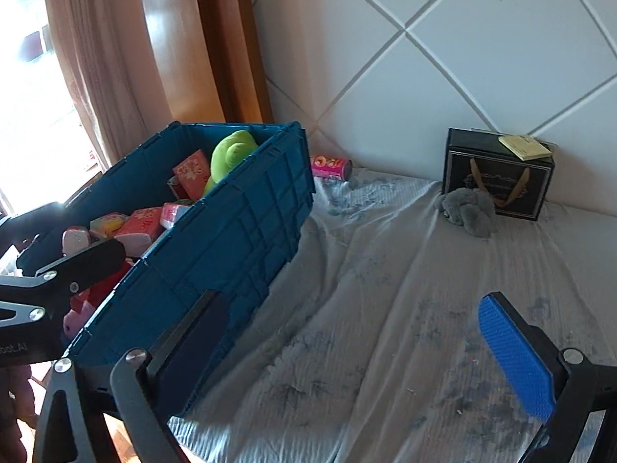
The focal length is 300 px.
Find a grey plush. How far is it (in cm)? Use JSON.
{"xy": [470, 209], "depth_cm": 68.0}
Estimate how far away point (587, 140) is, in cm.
61.4
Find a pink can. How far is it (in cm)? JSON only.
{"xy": [323, 167], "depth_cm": 90.2}
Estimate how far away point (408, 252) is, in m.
0.671
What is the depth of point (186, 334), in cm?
7.8
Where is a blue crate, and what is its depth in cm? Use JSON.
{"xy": [236, 238], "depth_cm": 42.2}
